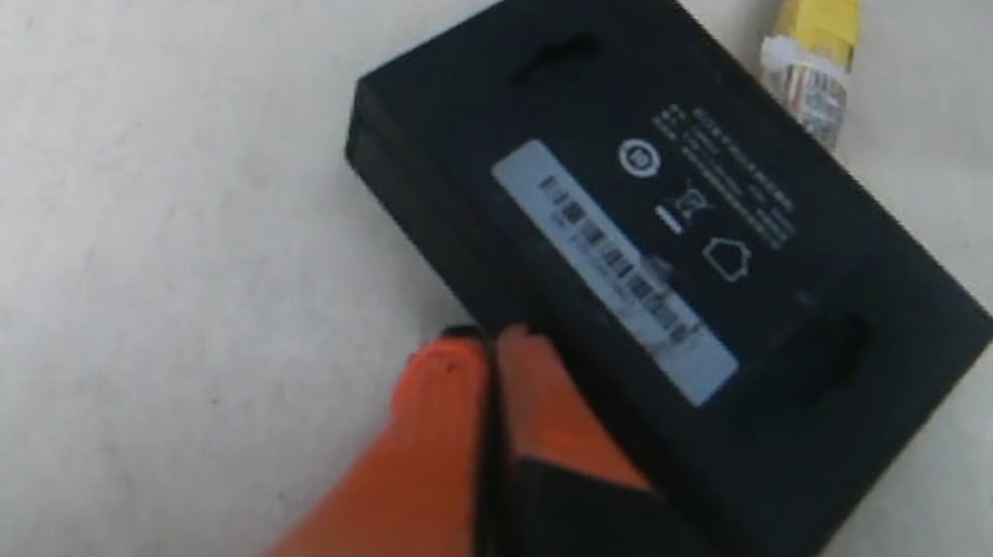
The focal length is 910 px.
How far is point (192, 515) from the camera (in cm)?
11.1
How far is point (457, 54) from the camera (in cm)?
12.3
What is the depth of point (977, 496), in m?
0.14
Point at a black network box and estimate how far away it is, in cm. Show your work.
Location: (587, 166)
Edge pixels: (449, 32), (883, 469)
Size in the image = sqrt((883 - 449)^2 + (469 - 32)^2) = 616 px
Actual size ≈ 7.7 cm
Depth = focal length * actual size / size in the image = 910 * 7.7 / 616 = 11.4 cm
